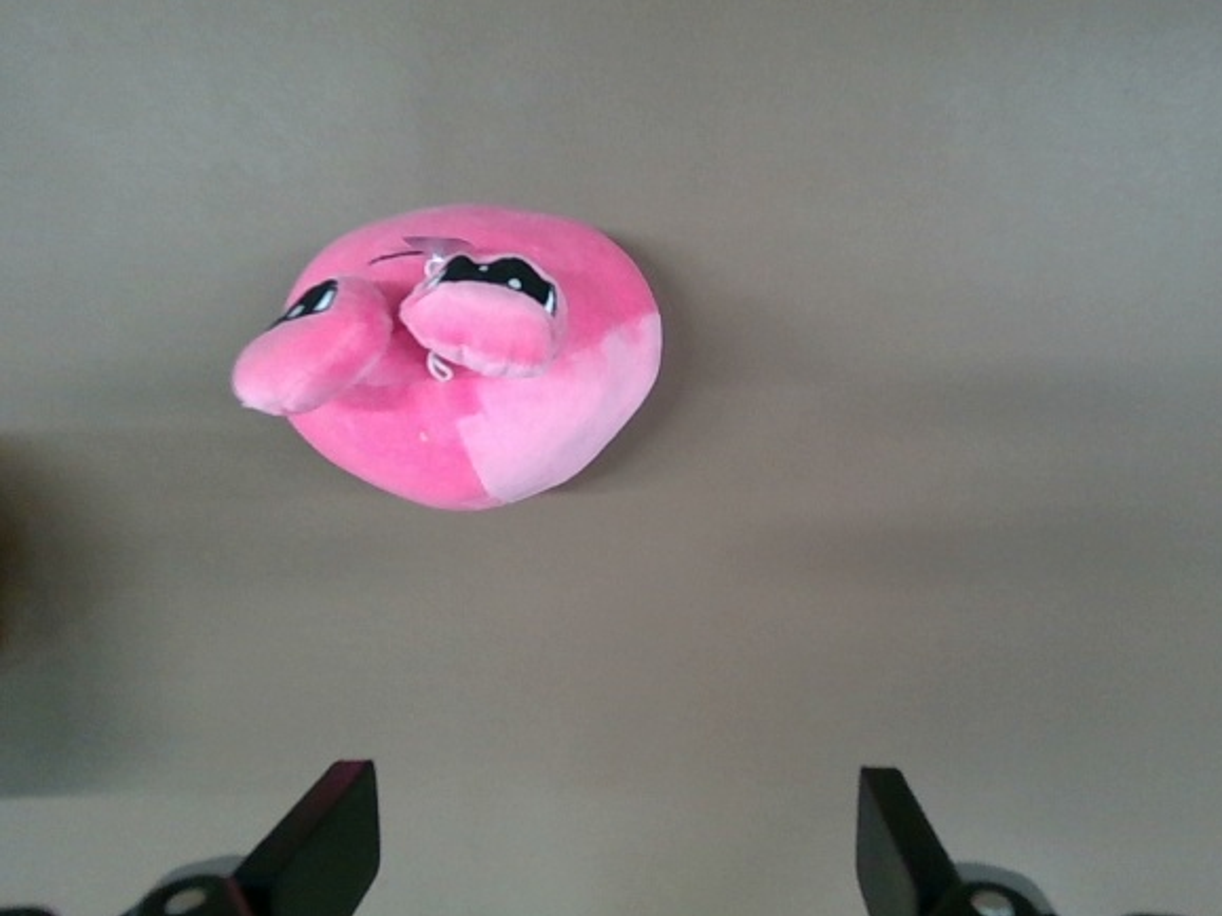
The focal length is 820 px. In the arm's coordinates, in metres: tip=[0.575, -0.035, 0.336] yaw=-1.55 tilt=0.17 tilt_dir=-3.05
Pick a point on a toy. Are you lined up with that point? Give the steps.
Toy: pixel (454, 355)
Spot straight below the gripper: (649, 427)
Error right in the picture ≈ -0.065 m
Error up in the picture ≈ 0.068 m
Picture right, in the arm's axes = (cos(yaw), sin(yaw)) = (cos(-1.55), sin(-1.55)) = (0.021, -1.000)
Picture up, in the arm's axes = (-sin(yaw), cos(yaw)) = (1.000, 0.021)
Move = error right × picture right + error up × picture up = -0.065 × (0.021, -1.000) + 0.068 × (1.000, 0.021) = (0.067, 0.066) m
New position = tip + move = (0.575, -0.035) + (0.067, 0.066) = (0.642, 0.031) m
Length of the move = √(0.067² + 0.066²) = 0.094 m
Lined up (within 0.02 m)? 0.094 ≥ 0.02, so no
